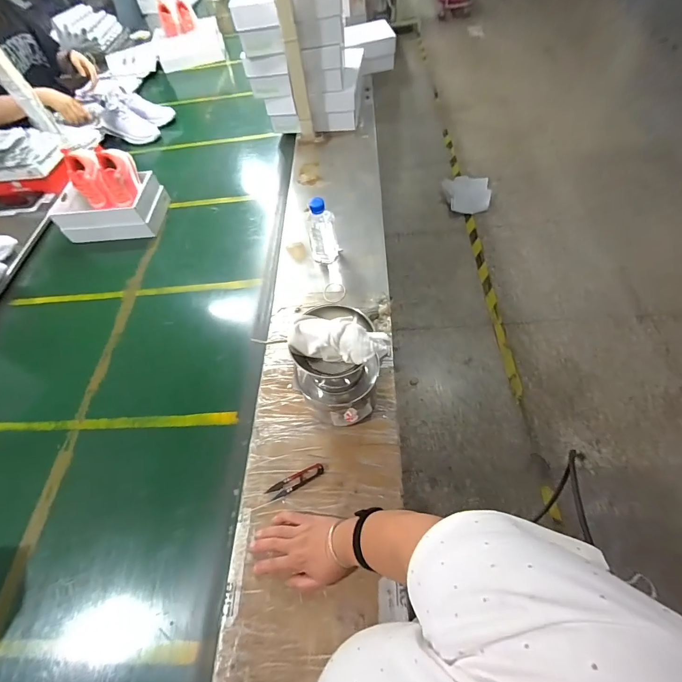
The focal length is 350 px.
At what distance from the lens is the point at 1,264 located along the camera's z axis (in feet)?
3.121

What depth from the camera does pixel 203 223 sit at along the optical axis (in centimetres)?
102.9

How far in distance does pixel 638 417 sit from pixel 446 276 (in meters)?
0.982

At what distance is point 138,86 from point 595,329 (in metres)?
2.372

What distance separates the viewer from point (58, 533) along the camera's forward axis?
0.603 metres

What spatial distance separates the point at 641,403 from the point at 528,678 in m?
1.639

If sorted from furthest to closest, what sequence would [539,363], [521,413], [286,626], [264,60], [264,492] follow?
[539,363], [521,413], [264,60], [264,492], [286,626]

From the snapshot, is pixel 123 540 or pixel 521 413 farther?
pixel 521 413

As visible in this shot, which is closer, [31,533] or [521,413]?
[31,533]

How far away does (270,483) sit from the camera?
0.589 metres

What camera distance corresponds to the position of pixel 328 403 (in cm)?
59.0

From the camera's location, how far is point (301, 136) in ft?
3.903

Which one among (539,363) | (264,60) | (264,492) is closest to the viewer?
(264,492)

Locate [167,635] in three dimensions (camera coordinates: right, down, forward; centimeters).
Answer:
(-25.5, 43.6, 51.2)

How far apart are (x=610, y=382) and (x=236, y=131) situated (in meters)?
1.853

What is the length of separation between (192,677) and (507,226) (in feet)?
6.790

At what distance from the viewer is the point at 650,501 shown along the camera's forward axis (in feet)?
3.842

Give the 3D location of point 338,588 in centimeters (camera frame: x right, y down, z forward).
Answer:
(-0.3, 36.0, 50.3)

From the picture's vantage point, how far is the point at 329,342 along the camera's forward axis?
484 millimetres

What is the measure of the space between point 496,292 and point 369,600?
5.074ft

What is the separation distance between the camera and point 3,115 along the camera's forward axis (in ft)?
4.205

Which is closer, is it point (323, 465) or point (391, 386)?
point (323, 465)

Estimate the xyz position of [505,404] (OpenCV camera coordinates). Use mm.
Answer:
(667, 257, 1402)
